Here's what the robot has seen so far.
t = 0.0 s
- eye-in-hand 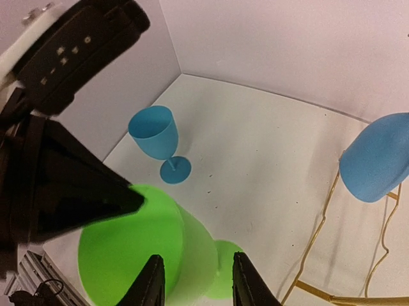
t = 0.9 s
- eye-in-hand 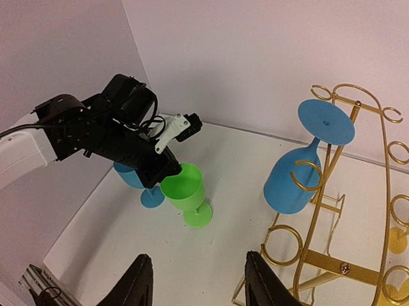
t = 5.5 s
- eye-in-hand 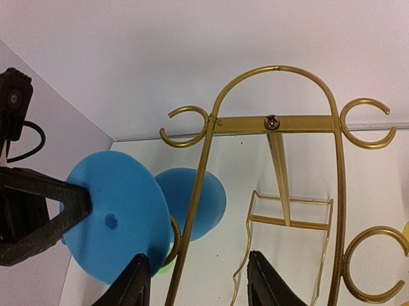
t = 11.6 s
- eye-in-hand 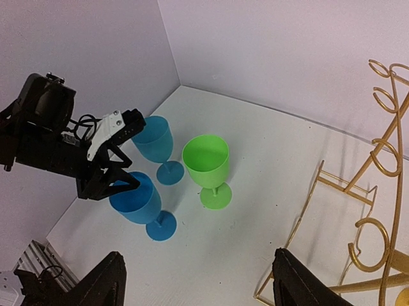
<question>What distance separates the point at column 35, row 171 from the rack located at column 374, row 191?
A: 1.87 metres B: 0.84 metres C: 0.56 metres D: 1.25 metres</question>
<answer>B</answer>
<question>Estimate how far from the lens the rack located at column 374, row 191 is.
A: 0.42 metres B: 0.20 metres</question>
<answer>A</answer>
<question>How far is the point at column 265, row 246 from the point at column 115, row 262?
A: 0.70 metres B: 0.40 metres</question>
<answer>B</answer>
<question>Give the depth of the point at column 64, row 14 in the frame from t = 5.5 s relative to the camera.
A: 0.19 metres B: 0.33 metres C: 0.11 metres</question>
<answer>B</answer>
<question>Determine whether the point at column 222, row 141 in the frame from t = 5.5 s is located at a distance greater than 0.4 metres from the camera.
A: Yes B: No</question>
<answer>A</answer>
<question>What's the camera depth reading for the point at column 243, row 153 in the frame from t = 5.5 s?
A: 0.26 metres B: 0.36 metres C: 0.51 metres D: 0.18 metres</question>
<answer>C</answer>
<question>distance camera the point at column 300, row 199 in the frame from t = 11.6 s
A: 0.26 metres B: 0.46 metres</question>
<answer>B</answer>
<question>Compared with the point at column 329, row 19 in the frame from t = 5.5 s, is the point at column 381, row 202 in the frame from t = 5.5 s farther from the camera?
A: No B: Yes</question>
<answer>B</answer>
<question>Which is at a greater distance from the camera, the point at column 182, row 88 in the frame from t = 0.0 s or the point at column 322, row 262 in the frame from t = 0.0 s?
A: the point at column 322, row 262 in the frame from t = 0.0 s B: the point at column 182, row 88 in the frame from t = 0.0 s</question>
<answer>B</answer>
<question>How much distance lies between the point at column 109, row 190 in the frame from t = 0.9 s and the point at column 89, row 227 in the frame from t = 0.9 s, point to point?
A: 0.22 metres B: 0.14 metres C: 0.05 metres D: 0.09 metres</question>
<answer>B</answer>
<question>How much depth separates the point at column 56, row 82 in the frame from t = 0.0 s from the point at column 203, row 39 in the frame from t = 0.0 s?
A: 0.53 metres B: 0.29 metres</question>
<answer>A</answer>
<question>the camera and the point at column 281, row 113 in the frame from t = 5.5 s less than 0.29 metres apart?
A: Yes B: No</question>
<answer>B</answer>
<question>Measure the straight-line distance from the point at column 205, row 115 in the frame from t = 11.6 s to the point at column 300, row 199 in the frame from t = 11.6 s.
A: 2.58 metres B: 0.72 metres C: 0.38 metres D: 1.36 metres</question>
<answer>C</answer>
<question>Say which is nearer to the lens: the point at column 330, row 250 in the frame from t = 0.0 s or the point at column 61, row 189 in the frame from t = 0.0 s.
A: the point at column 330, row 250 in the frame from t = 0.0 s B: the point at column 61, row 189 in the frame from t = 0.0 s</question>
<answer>B</answer>
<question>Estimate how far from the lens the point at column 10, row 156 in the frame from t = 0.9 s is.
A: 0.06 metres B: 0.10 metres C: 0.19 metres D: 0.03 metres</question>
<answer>C</answer>
